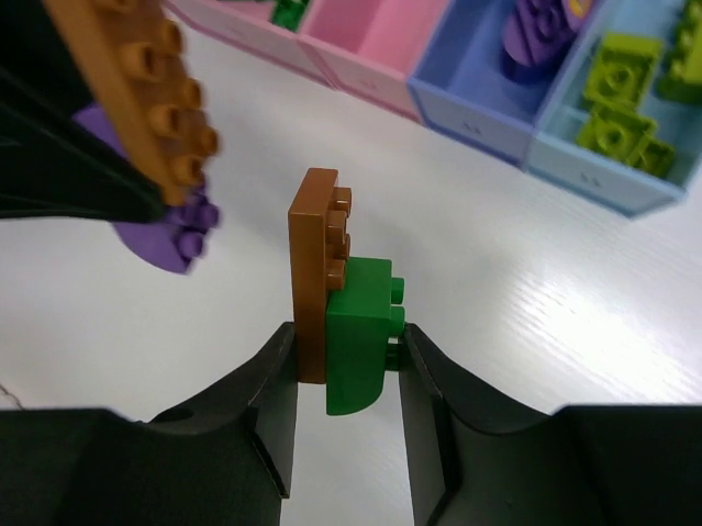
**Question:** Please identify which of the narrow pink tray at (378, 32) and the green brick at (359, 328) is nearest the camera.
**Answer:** It looks like the green brick is nearer.

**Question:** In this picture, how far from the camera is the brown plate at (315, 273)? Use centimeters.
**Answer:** Around 12.2 cm.

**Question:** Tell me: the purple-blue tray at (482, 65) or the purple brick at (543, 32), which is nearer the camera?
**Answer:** The closer one is the purple brick.

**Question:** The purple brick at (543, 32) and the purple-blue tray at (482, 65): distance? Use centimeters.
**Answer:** My estimate is 5.7 cm.

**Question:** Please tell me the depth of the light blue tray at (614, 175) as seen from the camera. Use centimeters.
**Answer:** Estimated at 20.6 cm.

